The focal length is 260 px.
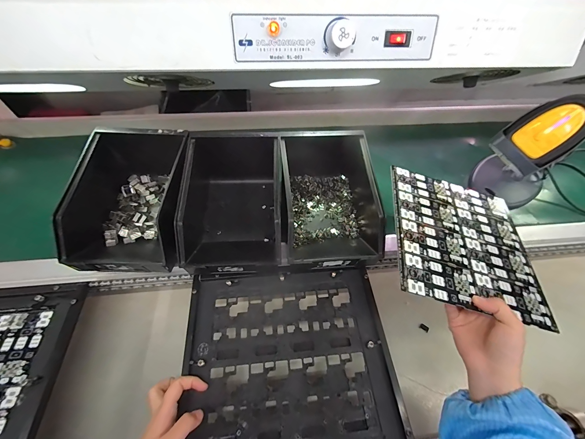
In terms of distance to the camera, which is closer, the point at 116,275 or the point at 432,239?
the point at 432,239

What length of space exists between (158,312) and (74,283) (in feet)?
0.487

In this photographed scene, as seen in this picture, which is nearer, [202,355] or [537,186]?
[202,355]

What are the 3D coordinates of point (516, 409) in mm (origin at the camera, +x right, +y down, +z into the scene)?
(231, 196, 264)

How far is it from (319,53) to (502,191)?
1.701 ft

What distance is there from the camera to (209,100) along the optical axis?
188.7 cm

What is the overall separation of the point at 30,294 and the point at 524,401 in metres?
0.690

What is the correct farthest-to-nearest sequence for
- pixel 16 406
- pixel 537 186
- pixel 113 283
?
pixel 537 186 > pixel 113 283 > pixel 16 406

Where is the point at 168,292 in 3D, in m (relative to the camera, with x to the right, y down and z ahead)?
(-0.258, 0.151, 0.531)

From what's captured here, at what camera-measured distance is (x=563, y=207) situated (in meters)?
0.565

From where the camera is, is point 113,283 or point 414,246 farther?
point 113,283

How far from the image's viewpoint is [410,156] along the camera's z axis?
0.588 metres

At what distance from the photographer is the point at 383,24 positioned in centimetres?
30.3

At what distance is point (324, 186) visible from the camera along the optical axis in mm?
542

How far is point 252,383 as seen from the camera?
0.360 m

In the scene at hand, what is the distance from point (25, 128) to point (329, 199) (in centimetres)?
71.5

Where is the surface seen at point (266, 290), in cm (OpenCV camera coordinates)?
(-4.5, 12.1, 43.5)

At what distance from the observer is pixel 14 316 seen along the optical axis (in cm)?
39.9

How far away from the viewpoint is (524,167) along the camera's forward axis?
0.381m

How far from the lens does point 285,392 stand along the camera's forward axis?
35.6cm

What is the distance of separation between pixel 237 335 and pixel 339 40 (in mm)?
421

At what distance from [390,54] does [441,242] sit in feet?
0.842

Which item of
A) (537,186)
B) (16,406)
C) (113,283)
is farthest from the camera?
(537,186)
